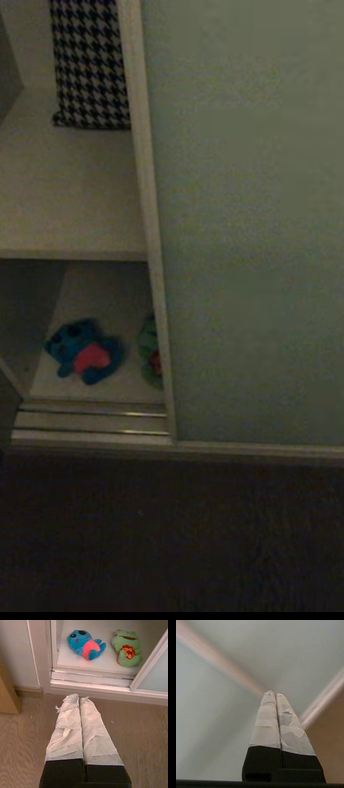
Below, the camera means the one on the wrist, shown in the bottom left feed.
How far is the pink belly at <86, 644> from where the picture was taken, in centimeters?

79.7

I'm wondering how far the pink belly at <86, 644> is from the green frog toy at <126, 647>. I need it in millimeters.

183

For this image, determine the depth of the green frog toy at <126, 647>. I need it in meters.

0.824

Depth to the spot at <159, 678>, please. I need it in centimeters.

73.7

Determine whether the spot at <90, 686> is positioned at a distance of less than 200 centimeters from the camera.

yes

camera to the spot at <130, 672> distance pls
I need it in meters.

0.861

